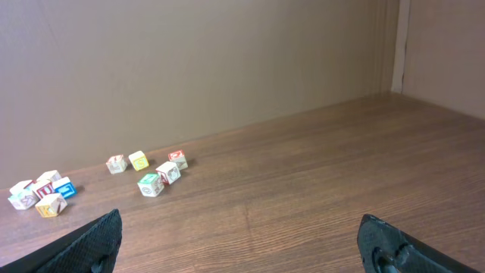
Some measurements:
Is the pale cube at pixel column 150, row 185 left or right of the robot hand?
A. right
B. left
B
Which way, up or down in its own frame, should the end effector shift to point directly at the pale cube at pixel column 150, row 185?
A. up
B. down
B
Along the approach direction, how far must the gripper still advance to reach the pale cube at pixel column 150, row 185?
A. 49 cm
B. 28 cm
B
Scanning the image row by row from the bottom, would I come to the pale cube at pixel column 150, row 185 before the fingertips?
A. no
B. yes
A
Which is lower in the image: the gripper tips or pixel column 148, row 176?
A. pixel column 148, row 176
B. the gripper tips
B
